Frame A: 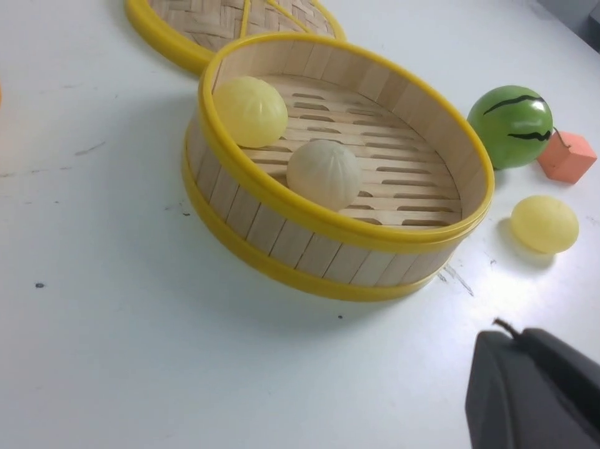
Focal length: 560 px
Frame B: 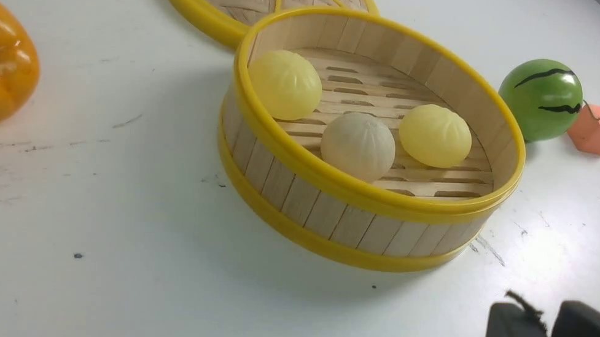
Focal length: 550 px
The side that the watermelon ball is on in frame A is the right.
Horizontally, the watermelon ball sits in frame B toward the right.
